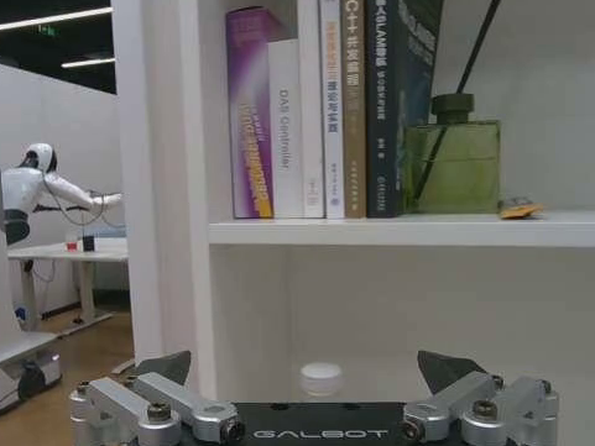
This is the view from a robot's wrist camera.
Q1. Quick one: point column 64, row 151 or point column 480, row 355, which is farther out from the camera?
A1. point column 64, row 151

Q2. Which has more distance from the camera: point column 223, row 316 or point column 380, row 290?
A2. point column 380, row 290

Q3. Between point column 68, row 92 and point column 270, row 366, what's closest to the camera?
A3. point column 270, row 366

Q4. What is the distance between the camera and point column 270, row 289, in cm? Just the number.
A4. 60.8

Q5. If I drew a straight line from point column 270, row 289 to point column 480, row 355, how long would it be, in cm? Just the number.
A5. 28.2

